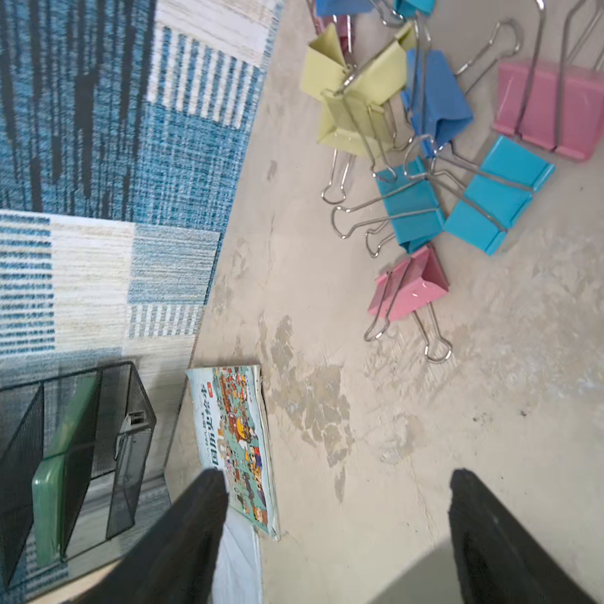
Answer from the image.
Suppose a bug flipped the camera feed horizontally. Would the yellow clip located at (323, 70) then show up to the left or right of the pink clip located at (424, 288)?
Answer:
Right
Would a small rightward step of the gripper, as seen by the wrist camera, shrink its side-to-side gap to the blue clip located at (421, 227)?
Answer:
Yes
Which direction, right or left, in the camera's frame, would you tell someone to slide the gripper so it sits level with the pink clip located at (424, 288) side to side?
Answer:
Right
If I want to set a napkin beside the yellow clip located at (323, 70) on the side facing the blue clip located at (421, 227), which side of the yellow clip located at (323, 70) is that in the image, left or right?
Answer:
Right
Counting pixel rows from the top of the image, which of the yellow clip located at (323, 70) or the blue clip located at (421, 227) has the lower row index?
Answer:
The yellow clip
